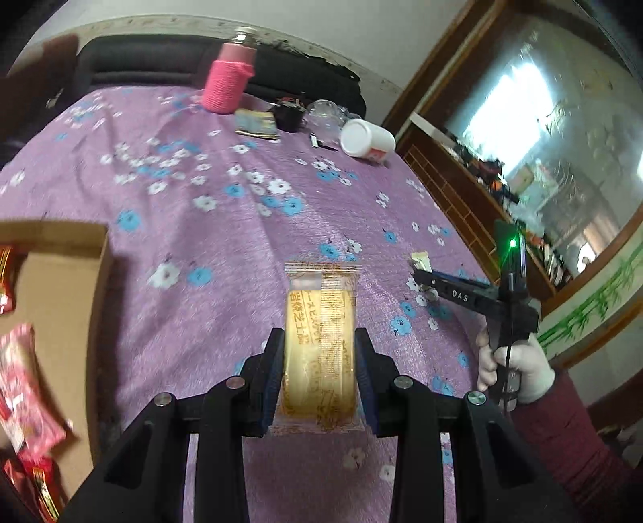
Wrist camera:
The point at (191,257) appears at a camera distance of 7.6 inches.
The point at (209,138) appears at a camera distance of 12.4 inches.
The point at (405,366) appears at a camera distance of 9.1 inches.
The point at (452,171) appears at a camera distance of 39.2 inches.
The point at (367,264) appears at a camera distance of 11.7 inches.
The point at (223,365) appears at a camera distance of 6.2 inches.
